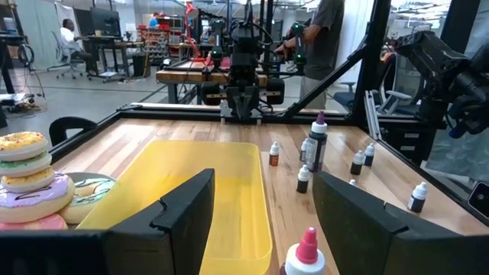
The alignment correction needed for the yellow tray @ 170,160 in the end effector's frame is 14.8 centimeters to the left and 13.2 centimeters down.
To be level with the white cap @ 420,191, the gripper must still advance 22.3 centimeters.
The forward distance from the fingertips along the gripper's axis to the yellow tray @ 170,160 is 31.0 centimeters.
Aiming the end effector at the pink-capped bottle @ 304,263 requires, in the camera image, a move down.
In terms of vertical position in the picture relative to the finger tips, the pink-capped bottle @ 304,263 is further down.
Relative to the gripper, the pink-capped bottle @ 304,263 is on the right.
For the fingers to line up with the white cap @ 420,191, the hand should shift 24.9 centimeters to the right.
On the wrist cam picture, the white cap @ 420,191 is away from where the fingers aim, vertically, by 14.2 centimeters down.
